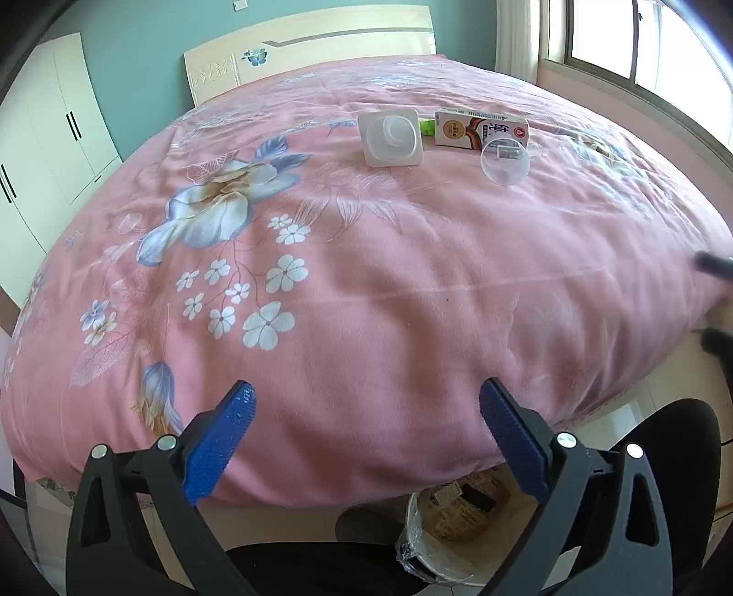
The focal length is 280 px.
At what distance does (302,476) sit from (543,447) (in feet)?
0.432

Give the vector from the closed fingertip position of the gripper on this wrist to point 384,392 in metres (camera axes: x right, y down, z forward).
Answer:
(0.008, 0.011, 0.013)

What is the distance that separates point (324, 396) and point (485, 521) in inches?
23.16

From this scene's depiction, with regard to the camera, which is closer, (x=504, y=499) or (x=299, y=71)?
(x=504, y=499)

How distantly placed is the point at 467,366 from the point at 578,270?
0.114 meters

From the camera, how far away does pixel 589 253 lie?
168 millimetres

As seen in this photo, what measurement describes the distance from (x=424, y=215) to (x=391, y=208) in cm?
2.7

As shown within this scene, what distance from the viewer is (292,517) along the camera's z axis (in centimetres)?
51.3

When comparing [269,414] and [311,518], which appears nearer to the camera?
[269,414]

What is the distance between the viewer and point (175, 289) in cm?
18.2

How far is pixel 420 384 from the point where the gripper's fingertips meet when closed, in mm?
32

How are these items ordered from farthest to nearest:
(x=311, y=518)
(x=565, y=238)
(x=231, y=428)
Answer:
1. (x=311, y=518)
2. (x=565, y=238)
3. (x=231, y=428)

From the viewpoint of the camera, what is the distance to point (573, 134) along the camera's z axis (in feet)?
1.097

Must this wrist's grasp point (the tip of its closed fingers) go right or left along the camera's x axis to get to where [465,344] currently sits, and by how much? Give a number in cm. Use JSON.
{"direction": "right", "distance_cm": 5.3}

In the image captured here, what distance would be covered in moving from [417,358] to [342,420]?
0.052m

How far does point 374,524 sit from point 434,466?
0.449 m

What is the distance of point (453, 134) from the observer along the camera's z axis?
29.8cm

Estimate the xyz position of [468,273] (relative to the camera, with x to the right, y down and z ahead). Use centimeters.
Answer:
(6.0, -1.9, 16.3)

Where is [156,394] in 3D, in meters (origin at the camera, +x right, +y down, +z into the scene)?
(-0.138, 0.058, 0.137)

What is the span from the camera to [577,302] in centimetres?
15.3

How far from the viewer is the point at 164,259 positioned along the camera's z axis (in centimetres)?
21.9

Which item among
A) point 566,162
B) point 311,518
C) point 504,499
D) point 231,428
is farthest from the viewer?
point 311,518

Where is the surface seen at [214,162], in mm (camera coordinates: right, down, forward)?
(-235, -217, 338)

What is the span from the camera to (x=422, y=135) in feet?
1.102

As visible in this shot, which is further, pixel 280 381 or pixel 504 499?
pixel 504 499

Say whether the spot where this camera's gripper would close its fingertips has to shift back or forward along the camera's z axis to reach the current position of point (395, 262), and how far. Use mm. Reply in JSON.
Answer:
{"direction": "forward", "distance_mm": 42}

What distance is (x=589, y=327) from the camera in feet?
0.495
